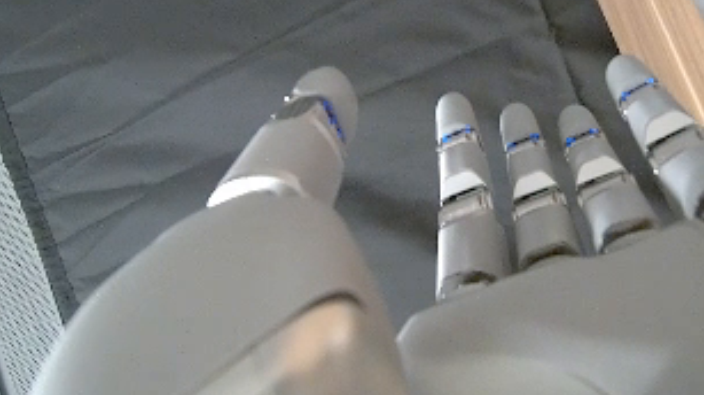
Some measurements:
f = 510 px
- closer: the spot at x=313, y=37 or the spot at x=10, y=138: the spot at x=313, y=37
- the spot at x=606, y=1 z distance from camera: 17.0 inches
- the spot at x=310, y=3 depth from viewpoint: 24.7 inches
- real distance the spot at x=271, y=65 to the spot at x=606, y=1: 16.0 inches
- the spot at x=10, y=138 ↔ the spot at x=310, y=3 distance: 19.6 inches
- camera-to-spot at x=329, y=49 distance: 24.6 inches
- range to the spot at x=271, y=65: 26.0 inches
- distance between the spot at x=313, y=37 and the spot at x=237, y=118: 5.6 inches
